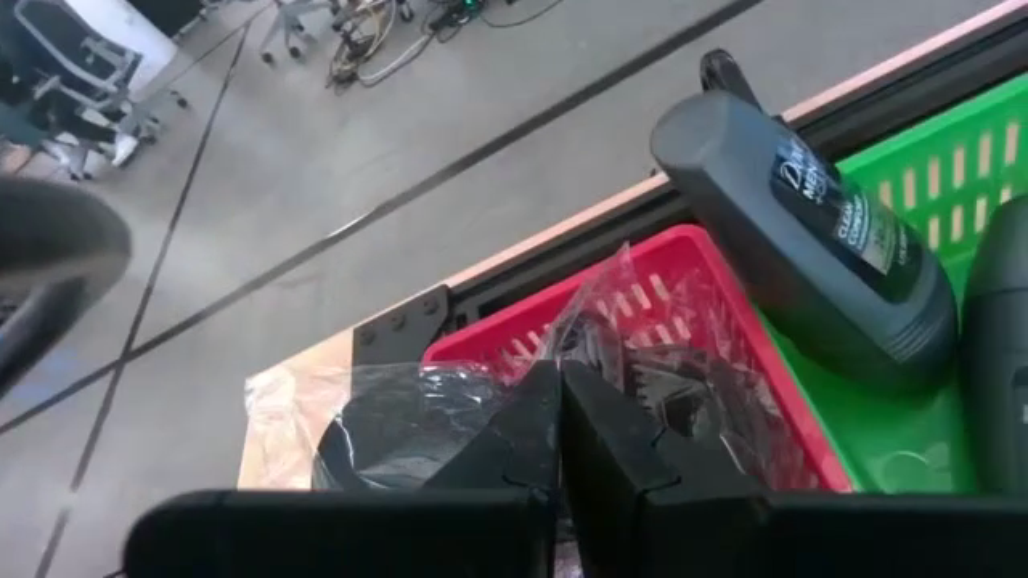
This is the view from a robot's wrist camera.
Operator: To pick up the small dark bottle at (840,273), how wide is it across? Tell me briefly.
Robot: That'd be about 3.6 centimeters.
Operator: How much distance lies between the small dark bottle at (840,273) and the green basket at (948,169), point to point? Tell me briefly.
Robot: It's about 6.8 centimeters.
